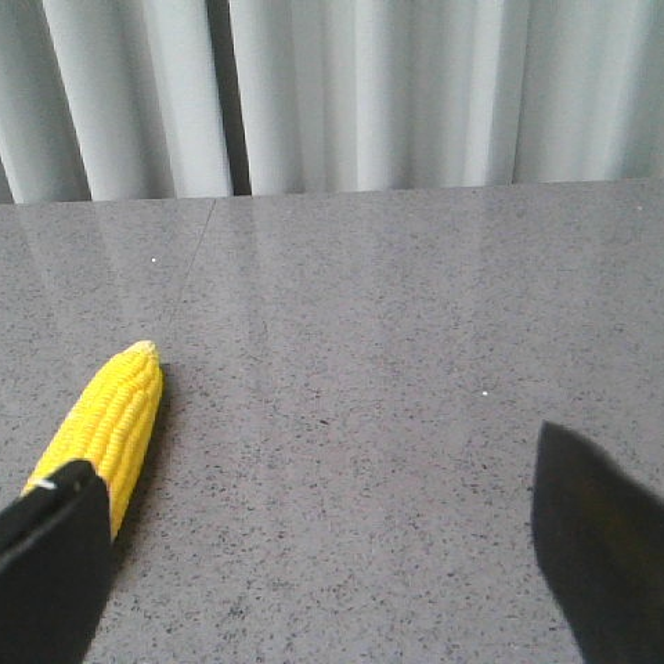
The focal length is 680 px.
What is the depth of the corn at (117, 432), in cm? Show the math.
Actual span ~ 4.6 cm
Opposite edges: (71, 411), (146, 446)
Span in the image = sqrt((146 - 71)**2 + (446 - 411)**2) = 83 px
Distance from the camera = focal length * actual span / span in the image = 680 * 4.6 / 83 = 37.7 cm
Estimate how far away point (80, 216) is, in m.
0.715
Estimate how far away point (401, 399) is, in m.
0.445
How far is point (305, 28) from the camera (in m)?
0.666
